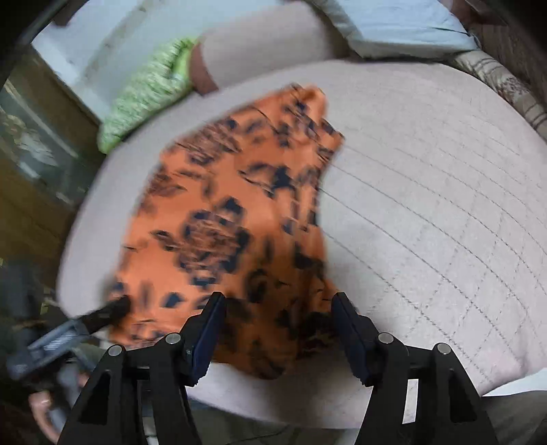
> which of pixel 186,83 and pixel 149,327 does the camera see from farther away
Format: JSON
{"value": "pixel 186,83"}
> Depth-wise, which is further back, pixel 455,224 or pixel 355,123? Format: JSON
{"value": "pixel 355,123"}
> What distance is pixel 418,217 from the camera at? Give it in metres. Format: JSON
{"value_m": 0.160}
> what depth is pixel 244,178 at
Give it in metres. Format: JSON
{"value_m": 0.180}
